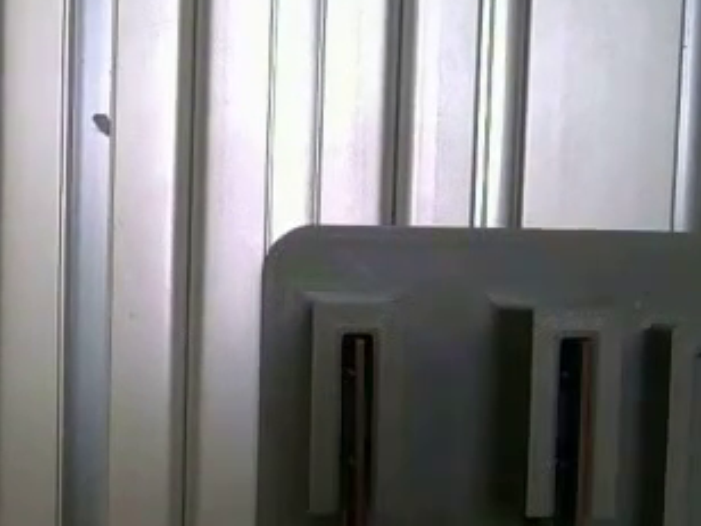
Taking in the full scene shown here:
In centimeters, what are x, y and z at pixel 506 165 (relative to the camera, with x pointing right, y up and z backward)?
(3.0, 1.8, -17.9)

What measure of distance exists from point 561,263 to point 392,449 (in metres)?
0.046

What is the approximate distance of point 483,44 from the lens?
180 millimetres

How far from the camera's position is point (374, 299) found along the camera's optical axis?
0.165 m

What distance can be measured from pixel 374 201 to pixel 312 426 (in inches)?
1.80

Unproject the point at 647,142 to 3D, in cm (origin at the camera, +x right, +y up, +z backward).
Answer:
(5.7, 2.3, -18.1)

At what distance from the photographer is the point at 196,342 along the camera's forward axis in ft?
0.566

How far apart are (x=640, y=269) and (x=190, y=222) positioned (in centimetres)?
8.5

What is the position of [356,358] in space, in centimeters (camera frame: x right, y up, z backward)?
(0.1, -1.7, -15.9)

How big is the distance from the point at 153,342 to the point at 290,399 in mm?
30

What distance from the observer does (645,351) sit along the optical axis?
168 mm

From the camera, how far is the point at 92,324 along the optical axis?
0.563ft

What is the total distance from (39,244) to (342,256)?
2.31 inches

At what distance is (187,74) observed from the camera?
0.176 meters

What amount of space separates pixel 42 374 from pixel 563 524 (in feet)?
0.330

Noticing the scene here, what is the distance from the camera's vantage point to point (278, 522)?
164 millimetres

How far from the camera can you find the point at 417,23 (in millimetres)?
179

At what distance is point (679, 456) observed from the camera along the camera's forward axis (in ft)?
0.527

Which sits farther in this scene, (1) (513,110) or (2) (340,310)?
(1) (513,110)

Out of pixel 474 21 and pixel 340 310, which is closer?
pixel 340 310
